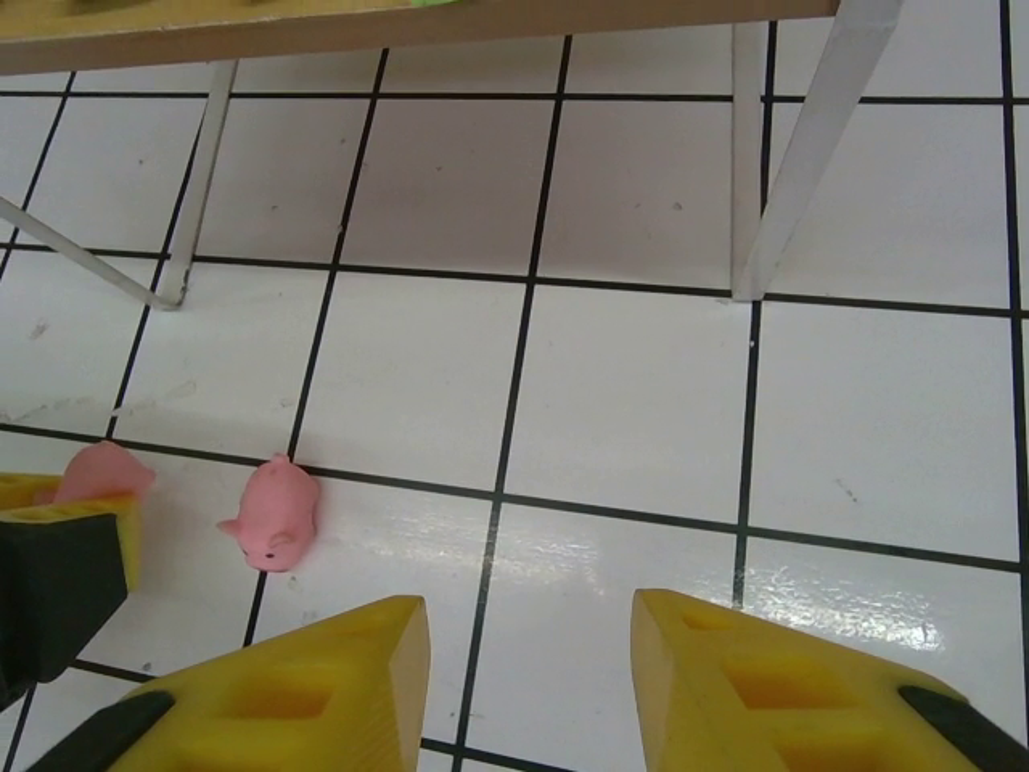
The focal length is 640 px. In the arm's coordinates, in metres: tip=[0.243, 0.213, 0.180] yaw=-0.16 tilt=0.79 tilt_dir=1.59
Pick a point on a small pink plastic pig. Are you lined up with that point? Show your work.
Small pink plastic pig: at (274, 529)
Going straight down, the gripper lands at: (603, 605)
Offset right in the image ≈ -0.130 m
Offset up in the image ≈ 0.032 m
Image right, in the arm's axes = (cos(yaw), sin(yaw)) = (cos(-0.16), sin(-0.16)) = (0.987, -0.159)
Image up, in the arm's axes = (-sin(yaw), cos(yaw)) = (0.159, 0.987)
Move = offset right * image right + offset up * image up = -0.130 * (0.987, -0.159) + 0.032 * (0.159, 0.987) = (-0.123, 0.052) m
Target = tip + move = (0.243, 0.213) + (-0.123, 0.052) = (0.120, 0.265) m
Distance to move = sqrt((-0.123)^2 + 0.052^2) = 0.134 m
Lined up (within 0.02 m)? 0.134 >= 0.02, so no
